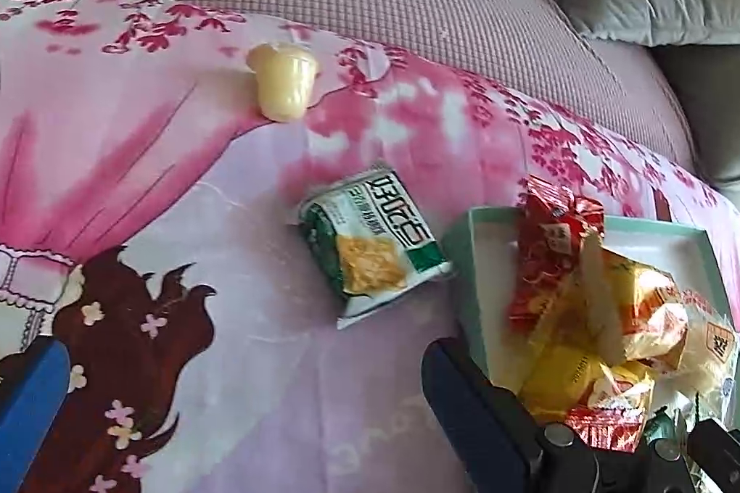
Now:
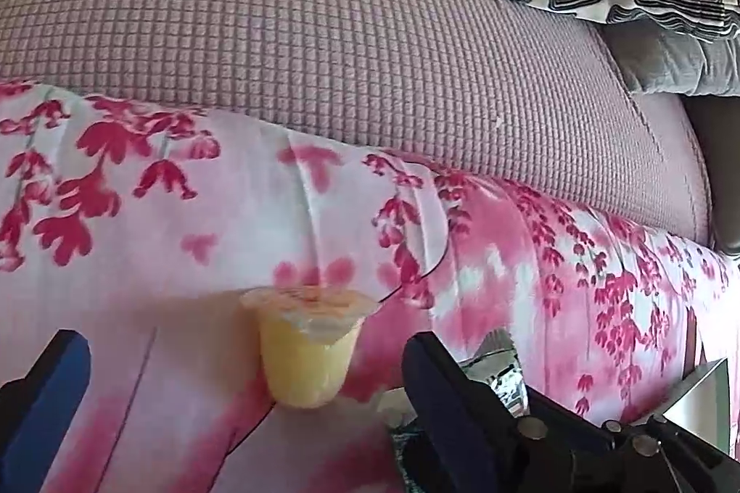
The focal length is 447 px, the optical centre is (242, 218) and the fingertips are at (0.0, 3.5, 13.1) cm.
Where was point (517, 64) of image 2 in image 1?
[468, 7]
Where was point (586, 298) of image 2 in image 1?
[518, 130]
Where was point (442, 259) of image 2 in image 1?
[383, 76]
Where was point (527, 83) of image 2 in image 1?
[476, 18]
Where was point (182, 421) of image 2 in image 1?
[205, 119]
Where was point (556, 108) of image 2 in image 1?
[502, 33]
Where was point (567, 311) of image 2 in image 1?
[497, 130]
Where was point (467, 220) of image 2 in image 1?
[405, 65]
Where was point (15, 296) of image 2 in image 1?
[119, 63]
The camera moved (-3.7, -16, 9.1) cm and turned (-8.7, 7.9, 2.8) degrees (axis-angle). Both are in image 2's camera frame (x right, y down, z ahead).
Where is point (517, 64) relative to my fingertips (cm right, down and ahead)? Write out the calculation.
Same point in image 1: (468, 7)
Lens distortion: too large to triangulate
Depth by eye ≈ 24.5 cm
Right of the camera ≈ 18.4 cm
Down from the camera ≈ -10.3 cm
Offset = (right, down, depth) − fingertips = (18.4, -10.3, 24.5) − (0.0, 3.5, 13.1) = (18.4, -13.8, 11.4) cm
Between the fingers? no
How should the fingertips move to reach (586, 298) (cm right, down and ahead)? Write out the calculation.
Same point in image 1: (518, 130)
Lens distortion: too large to triangulate
Depth by eye ≈ 19.4 cm
Right of the camera ≈ 19.4 cm
Down from the camera ≈ 4.5 cm
Offset = (right, down, depth) − fingertips = (19.4, 4.5, 19.4) − (0.0, 3.5, 13.1) = (19.4, 1.0, 6.3) cm
Between the fingers? no
